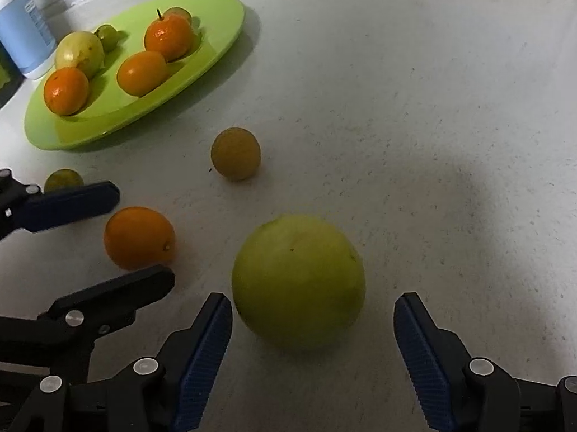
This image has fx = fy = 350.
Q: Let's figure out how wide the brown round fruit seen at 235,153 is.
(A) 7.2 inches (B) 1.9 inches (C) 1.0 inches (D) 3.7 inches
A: C
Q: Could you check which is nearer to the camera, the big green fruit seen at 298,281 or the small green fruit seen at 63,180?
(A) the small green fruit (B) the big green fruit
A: B
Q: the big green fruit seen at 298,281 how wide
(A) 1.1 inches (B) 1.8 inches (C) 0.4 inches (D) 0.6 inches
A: B
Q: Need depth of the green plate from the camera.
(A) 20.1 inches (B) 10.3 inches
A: B
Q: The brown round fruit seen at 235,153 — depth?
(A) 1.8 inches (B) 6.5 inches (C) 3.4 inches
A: B
